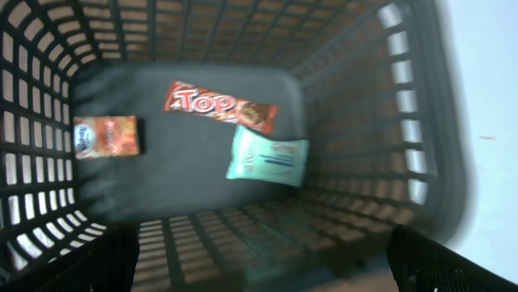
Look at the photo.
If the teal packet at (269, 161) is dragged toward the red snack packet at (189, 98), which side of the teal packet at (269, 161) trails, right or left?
right
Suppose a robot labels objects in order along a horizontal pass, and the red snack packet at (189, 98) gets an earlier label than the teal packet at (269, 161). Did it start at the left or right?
left
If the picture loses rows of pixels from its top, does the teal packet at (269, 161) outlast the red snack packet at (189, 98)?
yes
